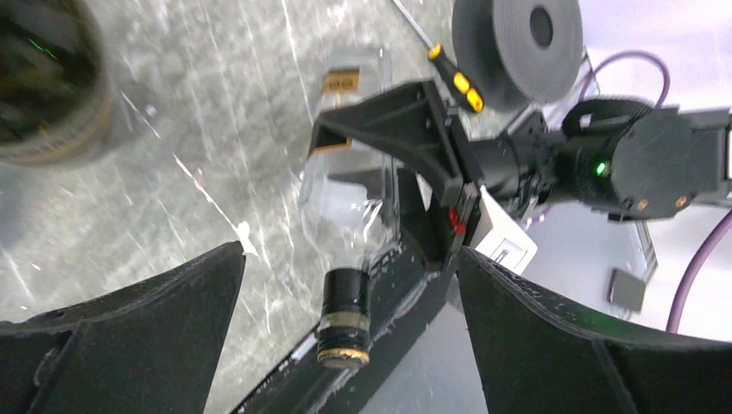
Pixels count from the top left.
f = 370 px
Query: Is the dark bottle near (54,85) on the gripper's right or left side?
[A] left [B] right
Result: A
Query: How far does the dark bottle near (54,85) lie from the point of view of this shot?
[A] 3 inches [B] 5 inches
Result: B
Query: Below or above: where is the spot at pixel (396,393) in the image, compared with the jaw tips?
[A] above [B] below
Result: B
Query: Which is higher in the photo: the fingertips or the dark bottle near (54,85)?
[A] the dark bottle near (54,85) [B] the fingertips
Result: A
